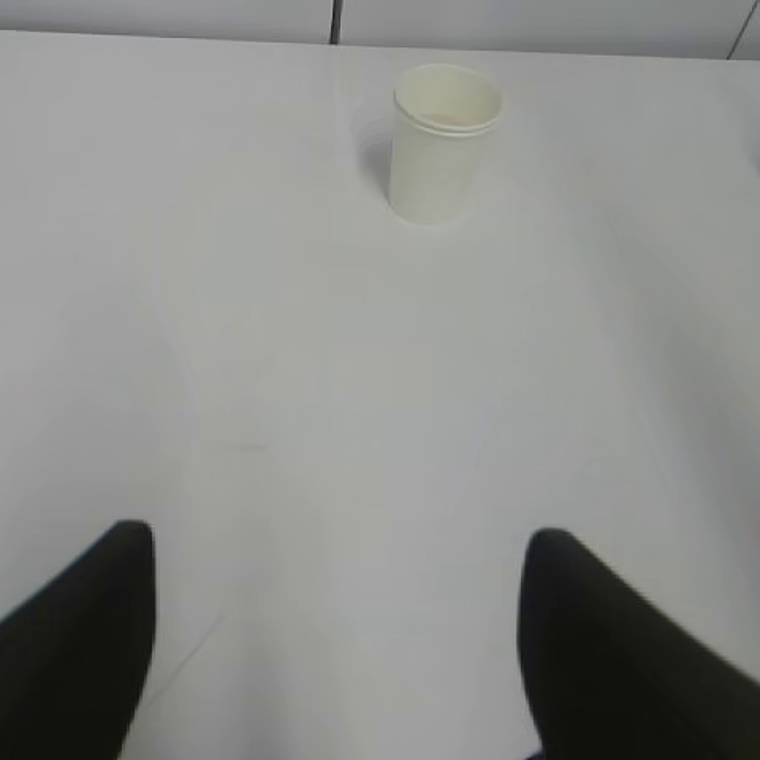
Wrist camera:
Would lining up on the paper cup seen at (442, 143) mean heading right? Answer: Yes
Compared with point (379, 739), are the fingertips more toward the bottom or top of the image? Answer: Top
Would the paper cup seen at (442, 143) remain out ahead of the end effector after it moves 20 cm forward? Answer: Yes
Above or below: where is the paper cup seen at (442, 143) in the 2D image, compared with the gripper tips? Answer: Above
